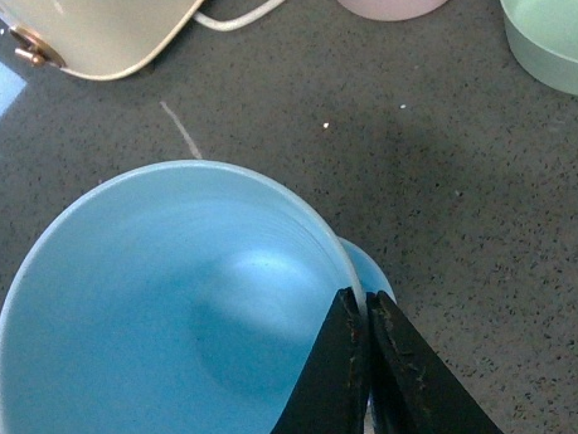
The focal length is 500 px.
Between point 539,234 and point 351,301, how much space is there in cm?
21.4

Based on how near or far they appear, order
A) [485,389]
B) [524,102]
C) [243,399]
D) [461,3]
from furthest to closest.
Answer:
[461,3] > [524,102] > [485,389] > [243,399]

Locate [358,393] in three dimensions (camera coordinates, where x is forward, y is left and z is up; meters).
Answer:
(0.072, -0.010, -0.025)

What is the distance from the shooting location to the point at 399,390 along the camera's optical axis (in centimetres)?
7.3

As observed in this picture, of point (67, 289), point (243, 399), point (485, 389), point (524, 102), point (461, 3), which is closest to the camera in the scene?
point (67, 289)

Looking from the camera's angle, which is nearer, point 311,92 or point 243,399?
point 243,399

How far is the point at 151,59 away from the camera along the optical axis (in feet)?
1.251

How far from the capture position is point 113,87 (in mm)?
384

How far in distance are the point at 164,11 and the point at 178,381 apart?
278 mm

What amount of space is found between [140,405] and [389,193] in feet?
0.652

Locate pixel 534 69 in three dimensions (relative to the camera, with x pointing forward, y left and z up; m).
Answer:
(0.284, -0.144, 0.086)

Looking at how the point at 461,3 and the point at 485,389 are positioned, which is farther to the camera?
the point at 461,3

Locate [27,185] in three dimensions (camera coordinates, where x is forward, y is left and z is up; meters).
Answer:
(0.374, 0.194, 0.024)

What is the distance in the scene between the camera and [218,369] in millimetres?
167

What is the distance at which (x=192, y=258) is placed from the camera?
157mm

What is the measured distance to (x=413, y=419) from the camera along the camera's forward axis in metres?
0.067

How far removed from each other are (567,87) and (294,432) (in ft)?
0.934

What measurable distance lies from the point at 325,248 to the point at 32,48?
32.9 cm

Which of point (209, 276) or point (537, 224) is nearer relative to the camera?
point (209, 276)

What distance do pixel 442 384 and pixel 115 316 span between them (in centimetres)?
9.8

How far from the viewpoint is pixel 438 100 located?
1.018ft

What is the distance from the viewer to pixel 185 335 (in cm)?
16.5

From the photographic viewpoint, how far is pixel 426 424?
6.6 centimetres
